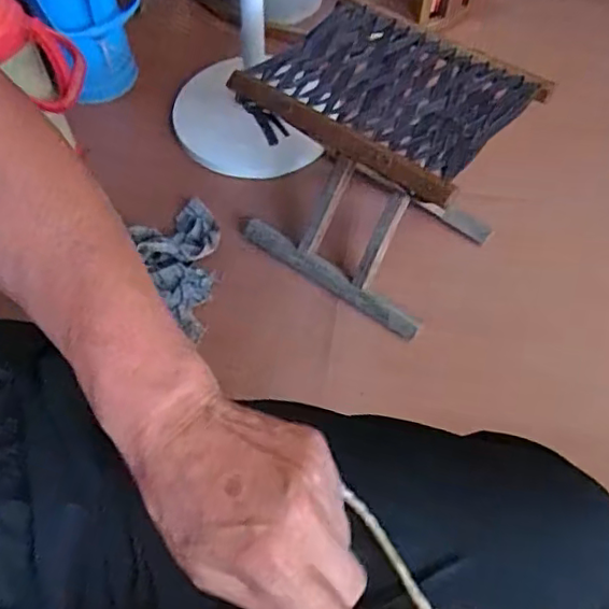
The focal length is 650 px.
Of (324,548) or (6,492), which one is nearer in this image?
(324,548)

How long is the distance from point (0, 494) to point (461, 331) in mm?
742

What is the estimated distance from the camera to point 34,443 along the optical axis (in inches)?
15.35

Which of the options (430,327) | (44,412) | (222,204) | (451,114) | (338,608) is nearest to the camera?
(338,608)

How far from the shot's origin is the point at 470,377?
3.058 feet

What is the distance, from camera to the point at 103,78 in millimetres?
1141

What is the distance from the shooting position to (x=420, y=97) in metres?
0.80

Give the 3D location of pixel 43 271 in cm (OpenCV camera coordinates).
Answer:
(-14.3, -1.8, 35.1)

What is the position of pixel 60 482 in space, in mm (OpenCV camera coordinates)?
(-144, 105, 383)

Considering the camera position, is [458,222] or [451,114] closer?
[451,114]

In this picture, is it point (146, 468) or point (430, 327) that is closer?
point (146, 468)

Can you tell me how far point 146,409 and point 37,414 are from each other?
11.4cm

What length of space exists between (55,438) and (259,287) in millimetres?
604

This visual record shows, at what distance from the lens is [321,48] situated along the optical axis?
2.782ft

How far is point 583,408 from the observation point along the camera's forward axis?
0.89 meters

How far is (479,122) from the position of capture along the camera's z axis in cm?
76.7

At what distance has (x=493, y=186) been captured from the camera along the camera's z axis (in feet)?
3.65

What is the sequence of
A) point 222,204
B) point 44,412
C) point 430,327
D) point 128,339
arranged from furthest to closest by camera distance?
point 222,204 → point 430,327 → point 44,412 → point 128,339

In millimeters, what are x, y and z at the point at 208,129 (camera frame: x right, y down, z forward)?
(-168, -305, 1113)

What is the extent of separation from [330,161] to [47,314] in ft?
2.70

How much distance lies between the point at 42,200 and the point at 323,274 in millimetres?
651

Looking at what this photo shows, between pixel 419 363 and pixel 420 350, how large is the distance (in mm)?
25

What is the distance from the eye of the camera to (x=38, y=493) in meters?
0.38
